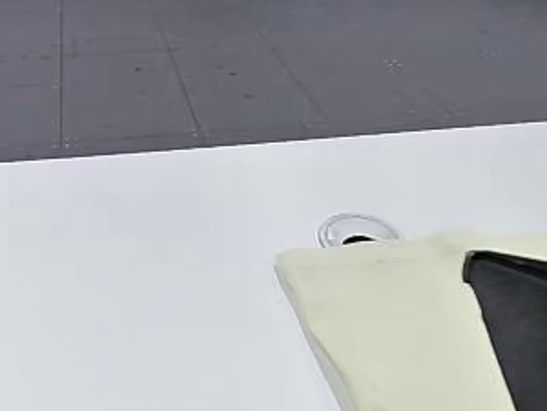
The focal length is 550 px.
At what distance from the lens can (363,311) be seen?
35.3 cm

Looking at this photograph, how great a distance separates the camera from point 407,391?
300 mm

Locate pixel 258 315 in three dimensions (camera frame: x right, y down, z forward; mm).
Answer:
(-10, 69, 343)

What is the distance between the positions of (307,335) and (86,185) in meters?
0.233

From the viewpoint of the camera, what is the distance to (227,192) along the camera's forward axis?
459mm

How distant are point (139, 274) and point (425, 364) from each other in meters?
0.192

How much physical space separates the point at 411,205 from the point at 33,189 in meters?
0.309

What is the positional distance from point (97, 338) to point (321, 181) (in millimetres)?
242

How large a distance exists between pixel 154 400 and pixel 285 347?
8.3cm

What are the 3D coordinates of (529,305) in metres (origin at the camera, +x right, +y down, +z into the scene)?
(0.038, 0.015, 0.083)

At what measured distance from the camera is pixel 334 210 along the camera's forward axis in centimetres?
44.9

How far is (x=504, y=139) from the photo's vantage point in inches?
22.45

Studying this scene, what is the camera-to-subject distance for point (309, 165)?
504mm

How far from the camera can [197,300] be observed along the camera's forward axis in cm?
35.1

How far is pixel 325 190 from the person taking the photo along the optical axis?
47.2 centimetres

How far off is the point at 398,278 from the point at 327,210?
0.091 m

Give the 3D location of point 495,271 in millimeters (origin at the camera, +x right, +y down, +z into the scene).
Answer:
(37, 11, 93)

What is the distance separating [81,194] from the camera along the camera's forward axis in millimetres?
441
